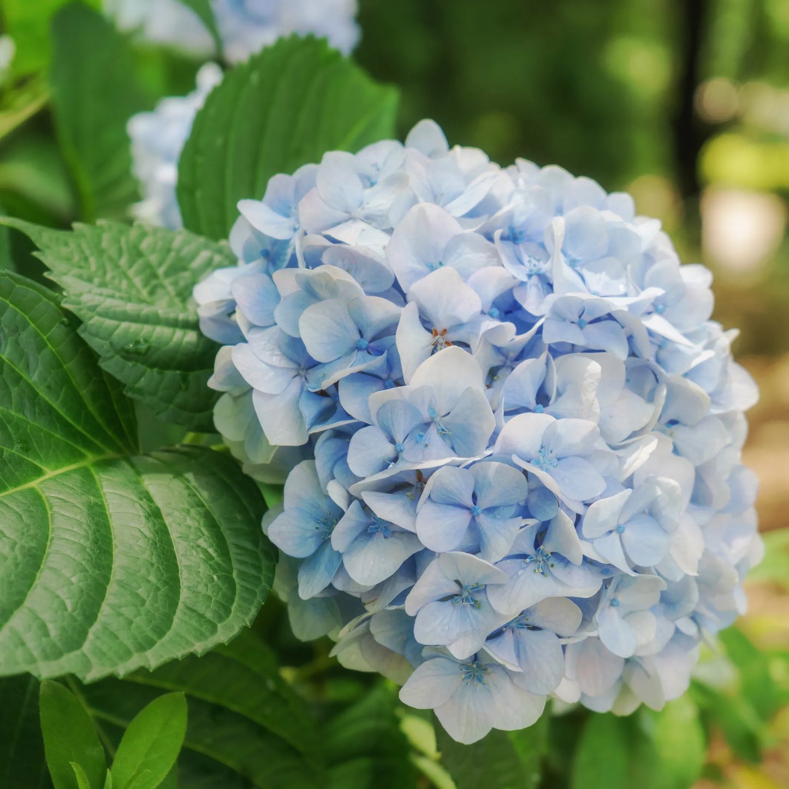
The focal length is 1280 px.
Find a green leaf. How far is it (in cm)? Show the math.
Position in the image: (276, 126)
Edge pixels: (177, 193), (361, 69)
Apparent span = √((361 - 177)² + (193 - 69)²) = 222 px
True span ≈ 6.5 cm
Depth = focal length · true span / apparent span = 1280 · 6.5 / 222 = 37.5 cm
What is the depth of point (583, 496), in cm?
27.7
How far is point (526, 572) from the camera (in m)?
0.275
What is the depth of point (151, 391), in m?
0.307
